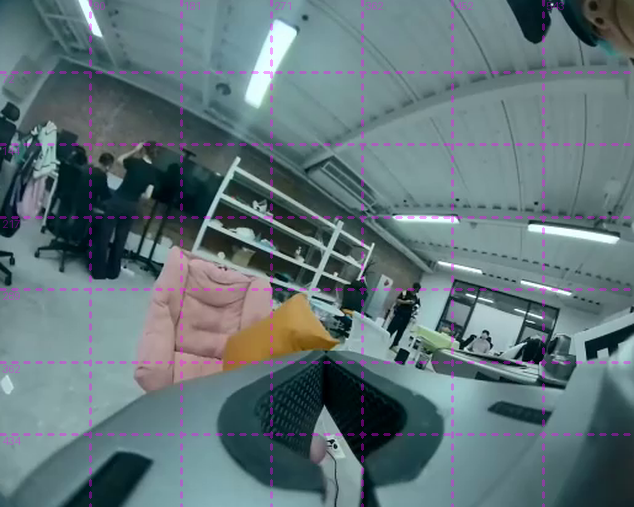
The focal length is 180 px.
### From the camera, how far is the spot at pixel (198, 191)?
2.32 m

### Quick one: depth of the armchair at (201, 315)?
0.87 m

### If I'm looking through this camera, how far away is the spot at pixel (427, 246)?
4.71 m

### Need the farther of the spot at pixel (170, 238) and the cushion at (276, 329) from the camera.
the spot at pixel (170, 238)

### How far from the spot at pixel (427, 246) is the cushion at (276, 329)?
5.17 m

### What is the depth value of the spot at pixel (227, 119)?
2.53 m

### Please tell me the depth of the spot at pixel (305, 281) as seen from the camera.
3.82 m

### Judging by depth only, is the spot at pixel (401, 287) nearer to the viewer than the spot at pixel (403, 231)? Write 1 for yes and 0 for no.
0

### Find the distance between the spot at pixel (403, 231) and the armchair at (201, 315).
5.11 m

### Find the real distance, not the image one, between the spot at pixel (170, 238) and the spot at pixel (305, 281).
2.58 m

